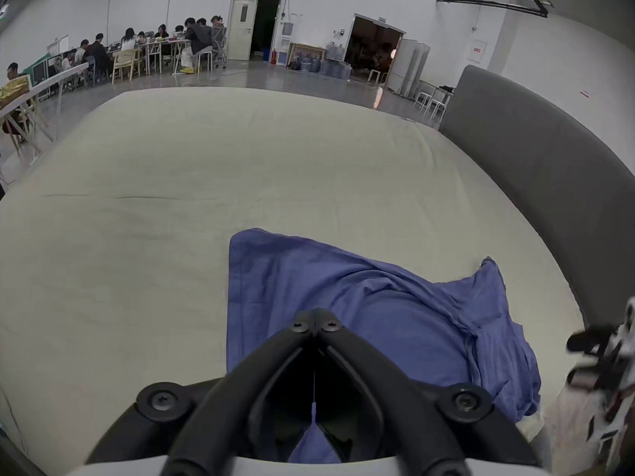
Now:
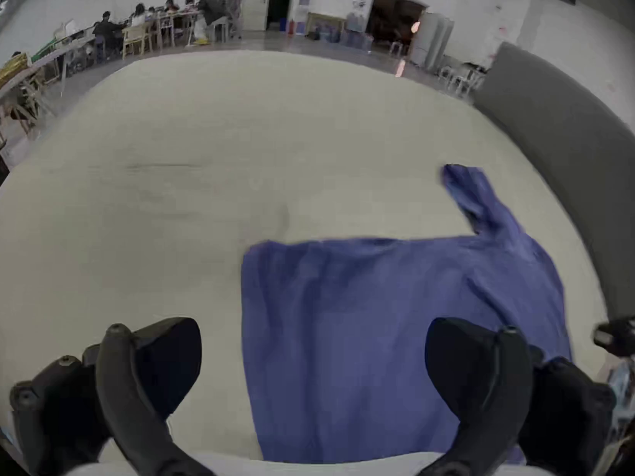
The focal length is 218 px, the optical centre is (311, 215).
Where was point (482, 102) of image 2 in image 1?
[447, 126]
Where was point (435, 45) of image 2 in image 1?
[411, 71]
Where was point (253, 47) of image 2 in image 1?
[236, 78]
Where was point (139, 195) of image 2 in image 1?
[133, 218]
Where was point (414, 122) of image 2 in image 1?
[370, 152]
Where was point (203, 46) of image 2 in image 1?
[188, 75]
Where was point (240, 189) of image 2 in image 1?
[211, 216]
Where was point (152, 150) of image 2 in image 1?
[143, 181]
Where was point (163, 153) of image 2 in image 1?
[152, 185]
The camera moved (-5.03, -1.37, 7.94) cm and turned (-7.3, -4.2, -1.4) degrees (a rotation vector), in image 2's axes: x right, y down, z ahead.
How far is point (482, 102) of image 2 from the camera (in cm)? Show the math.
Match in image 1: (447, 126)
Lens distortion: too large to triangulate
Estimated depth ≈ 90.1 cm
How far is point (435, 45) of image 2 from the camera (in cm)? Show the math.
Match in image 1: (411, 71)
Lens distortion: too large to triangulate
Estimated depth ≈ 401.0 cm
